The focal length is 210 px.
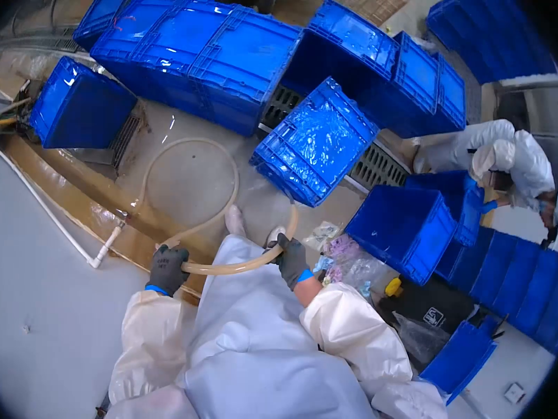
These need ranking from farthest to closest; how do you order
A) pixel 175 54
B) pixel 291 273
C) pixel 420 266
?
pixel 420 266, pixel 175 54, pixel 291 273

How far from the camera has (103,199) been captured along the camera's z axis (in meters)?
0.951

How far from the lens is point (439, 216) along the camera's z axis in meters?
0.808

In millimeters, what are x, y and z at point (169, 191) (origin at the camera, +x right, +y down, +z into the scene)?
(-591, -100, 1055)

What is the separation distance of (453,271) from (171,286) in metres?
1.971

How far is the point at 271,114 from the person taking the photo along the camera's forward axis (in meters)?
1.151

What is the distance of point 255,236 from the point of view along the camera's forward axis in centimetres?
126.9

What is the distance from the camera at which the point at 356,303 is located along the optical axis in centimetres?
37.9

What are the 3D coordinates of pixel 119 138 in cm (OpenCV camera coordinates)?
(-98.7, -45.3, 100.9)

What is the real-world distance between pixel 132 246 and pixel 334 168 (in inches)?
40.62

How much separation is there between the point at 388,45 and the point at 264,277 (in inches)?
42.47

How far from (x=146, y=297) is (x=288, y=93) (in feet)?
4.075

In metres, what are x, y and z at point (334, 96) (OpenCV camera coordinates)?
(0.192, -0.378, 0.632)

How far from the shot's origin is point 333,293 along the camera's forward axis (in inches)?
14.87

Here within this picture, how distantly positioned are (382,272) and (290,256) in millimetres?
1224

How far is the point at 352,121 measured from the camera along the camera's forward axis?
0.660 metres

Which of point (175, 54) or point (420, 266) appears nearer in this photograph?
point (175, 54)

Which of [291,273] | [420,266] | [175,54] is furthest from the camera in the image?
[420,266]

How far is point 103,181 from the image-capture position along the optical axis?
3.273ft

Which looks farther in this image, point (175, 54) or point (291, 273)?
point (175, 54)

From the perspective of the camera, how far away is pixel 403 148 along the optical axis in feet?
4.246

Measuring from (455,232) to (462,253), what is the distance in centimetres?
88.9
